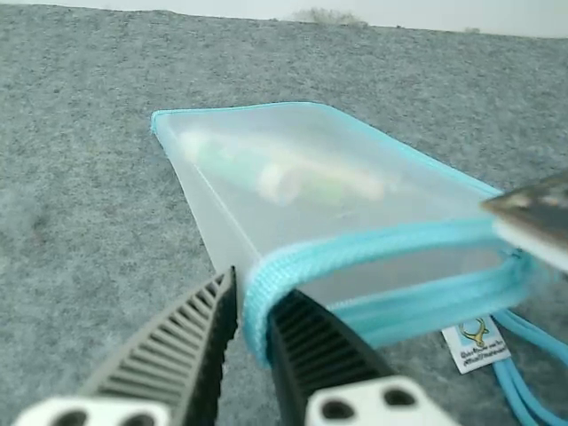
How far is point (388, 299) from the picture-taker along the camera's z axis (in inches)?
5.02

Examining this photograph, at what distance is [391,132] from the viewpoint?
30.6 cm

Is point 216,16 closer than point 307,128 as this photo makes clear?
No

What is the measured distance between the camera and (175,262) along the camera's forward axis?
22.5cm

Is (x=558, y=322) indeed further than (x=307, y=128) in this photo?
No

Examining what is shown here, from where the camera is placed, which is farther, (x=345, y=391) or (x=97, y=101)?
(x=97, y=101)

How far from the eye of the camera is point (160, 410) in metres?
0.071

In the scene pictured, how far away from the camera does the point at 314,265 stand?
4.28 inches

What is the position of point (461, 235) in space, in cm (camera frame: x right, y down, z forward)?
(5.7, 0.6, 12.8)

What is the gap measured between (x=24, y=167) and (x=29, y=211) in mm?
39

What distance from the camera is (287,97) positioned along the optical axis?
1.065 ft

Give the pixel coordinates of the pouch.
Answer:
[302,196]

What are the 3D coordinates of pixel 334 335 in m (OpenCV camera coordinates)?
(0.012, 0.029, 0.095)

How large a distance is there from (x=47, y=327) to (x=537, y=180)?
318mm

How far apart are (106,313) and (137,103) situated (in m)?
0.171

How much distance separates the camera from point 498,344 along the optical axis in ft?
0.675

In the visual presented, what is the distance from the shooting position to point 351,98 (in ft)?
1.080

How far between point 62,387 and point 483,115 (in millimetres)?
339
